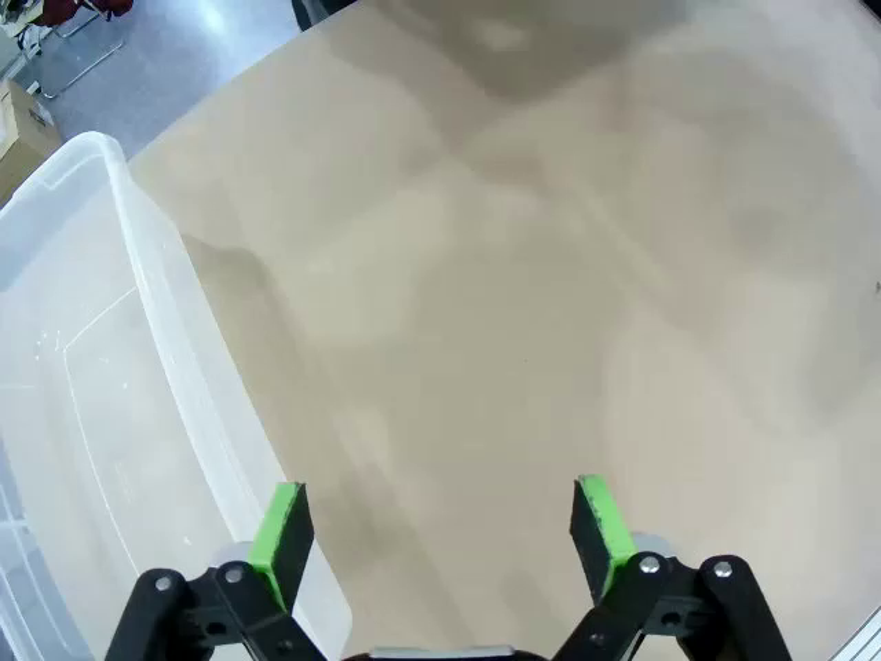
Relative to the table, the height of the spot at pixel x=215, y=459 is 9.6cm.
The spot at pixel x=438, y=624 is 0.0cm above the table.
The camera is 26.3cm above the table.
